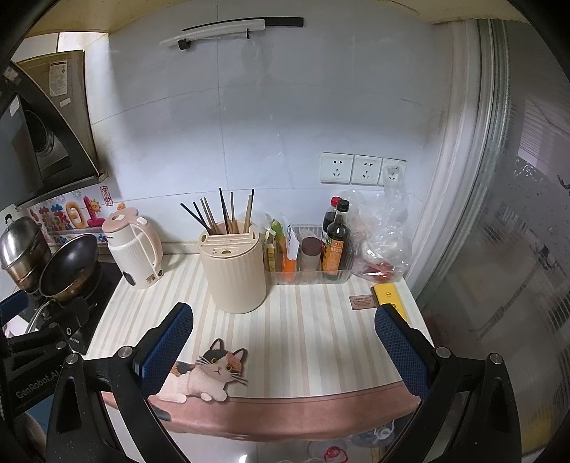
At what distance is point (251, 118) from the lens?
484 millimetres

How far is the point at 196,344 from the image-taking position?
1.608 ft

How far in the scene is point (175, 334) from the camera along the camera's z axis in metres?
0.09

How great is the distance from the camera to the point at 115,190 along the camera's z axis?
569 mm

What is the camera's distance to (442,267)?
599 mm

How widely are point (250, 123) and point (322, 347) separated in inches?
23.22

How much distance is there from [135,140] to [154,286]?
0.47 meters

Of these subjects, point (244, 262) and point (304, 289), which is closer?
point (244, 262)

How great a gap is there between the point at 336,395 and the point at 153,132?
81.2 cm

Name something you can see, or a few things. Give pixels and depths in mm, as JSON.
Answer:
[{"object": "striped counter mat", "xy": [314, 331], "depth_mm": 533}, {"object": "pink-and-cream kettle", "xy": [133, 247], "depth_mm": 527}, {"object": "cream ribbed utensil holder", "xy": [233, 274], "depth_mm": 472}, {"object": "plastic bag", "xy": [381, 235], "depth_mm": 589}]

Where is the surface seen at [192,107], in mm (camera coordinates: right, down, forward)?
(-240, -350, 447)

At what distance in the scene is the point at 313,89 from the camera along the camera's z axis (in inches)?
17.27

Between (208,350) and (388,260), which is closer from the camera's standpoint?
(208,350)

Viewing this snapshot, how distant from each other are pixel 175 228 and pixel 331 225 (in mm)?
514

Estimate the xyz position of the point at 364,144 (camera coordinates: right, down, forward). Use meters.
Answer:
(0.216, -0.276, 0.534)

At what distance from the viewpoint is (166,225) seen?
67.9 cm

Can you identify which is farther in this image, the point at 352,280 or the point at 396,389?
the point at 352,280

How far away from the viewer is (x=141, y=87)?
0.38 m
